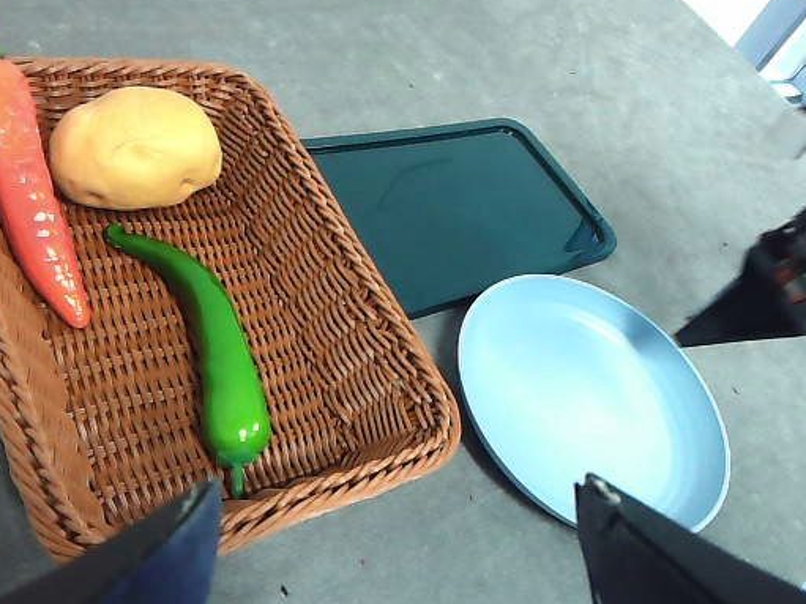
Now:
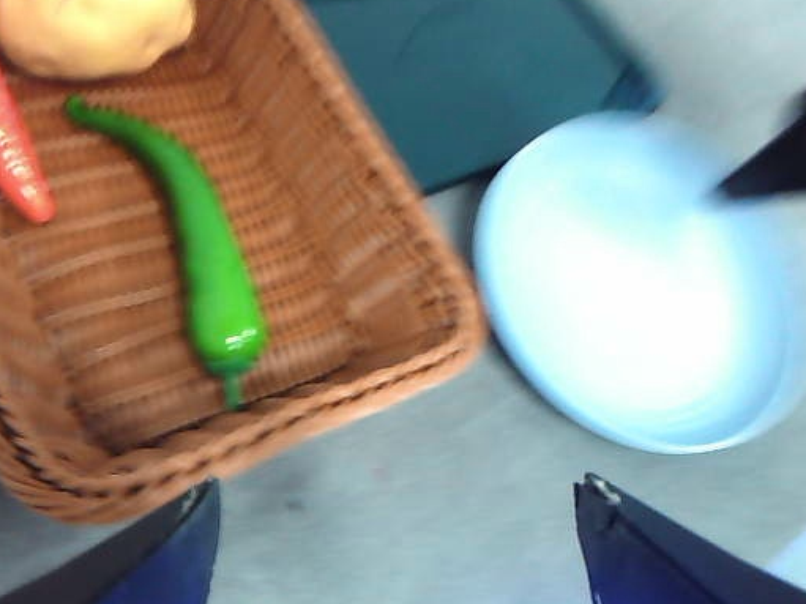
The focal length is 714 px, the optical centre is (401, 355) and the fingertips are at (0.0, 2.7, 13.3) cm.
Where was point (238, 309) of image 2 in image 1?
[249, 405]
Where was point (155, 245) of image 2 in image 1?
[175, 351]
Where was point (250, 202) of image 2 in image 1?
[260, 317]
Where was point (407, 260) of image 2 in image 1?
[396, 370]
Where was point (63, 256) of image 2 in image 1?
[97, 357]
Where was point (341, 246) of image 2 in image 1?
[338, 357]
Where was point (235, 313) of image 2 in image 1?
[246, 408]
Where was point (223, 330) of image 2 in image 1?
[235, 422]
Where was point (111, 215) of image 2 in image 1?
[139, 324]
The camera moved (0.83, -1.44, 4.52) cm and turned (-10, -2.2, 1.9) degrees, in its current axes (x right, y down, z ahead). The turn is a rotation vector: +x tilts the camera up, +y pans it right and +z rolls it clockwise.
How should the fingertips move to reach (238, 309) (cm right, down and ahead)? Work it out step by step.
Same point in image 1: (249, 405)
Lens distortion: small
With the camera's turn undone = (249, 405) rotated by (10, 2.2, -1.9) degrees = (277, 285)
Shift in x = 277 − 238 = 39 px
Pixels from centre = 277 − 401 = -124 px
Depth = (focal length × move right − pixels from centre × move ahead) / shift = (714 × 0.83 − (-124) × 4.52) / 39 = (592.62 − (-560.48)) / 39 = 1153.1 / 39 = 29.6 cm
Right of the camera = (x − centre x) × depth / focal length = (238 − 401) × 29.6 / 714 = -6.8 cm
Down from the camera = (y − centre y) × depth / focal length = (309 − 355) × 29.6 / 714 = -1.9 cm
Offset = (right, down, depth) − fingertips = (-6.8, -1.9, 29.6) − (0.0, 2.7, 13.3) = (-6.8, -4.6, 16.3) cm
Would closing now pinch that exact spot? no
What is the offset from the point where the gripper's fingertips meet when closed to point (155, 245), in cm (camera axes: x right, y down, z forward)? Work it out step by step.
Same point in image 1: (175, 351)
Lens distortion: small
With the camera's turn undone = (175, 351) rotated by (10, 2.2, -1.9) degrees = (200, 233)
Shift in x = 200 − 155 = 45 px
Pixels from centre = 200 − 401 = -201 px
Depth = (focal length × move right − pixels from centre × move ahead) / shift = (714 × 0.83 − (-201) × 4.52) / 45 = (592.62 − (-908.52)) / 45 = 1501.14 / 45 = 33.4 cm
Right of the camera = (x − centre x) × depth / focal length = (155 − 401) × 33.4 / 714 = -11.5 cm
Down from the camera = (y − centre y) × depth / focal length = (245 − 355) × 33.4 / 714 = -5.1 cm
Offset = (right, down, depth) − fingertips = (-11.5, -5.1, 33.4) − (0.0, 2.7, 13.3) = (-11.5, -7.8, 20.1) cm
Would closing now pinch that exact spot? no
